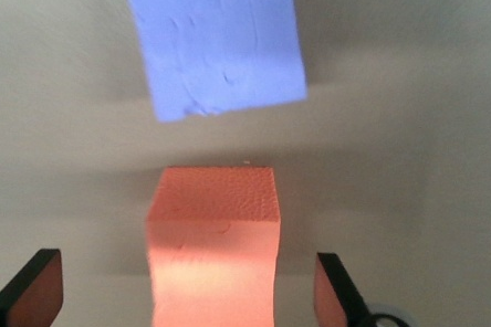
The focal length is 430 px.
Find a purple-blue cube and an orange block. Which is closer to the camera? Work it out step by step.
Purple-blue cube: at (216, 17), depth ≈ 15.9 cm
Orange block: at (213, 221), depth ≈ 18.4 cm
Compare the depths: 15.9 < 18.4
Answer: purple-blue cube
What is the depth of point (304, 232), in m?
0.246
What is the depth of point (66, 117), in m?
0.234
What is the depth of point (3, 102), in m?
0.234
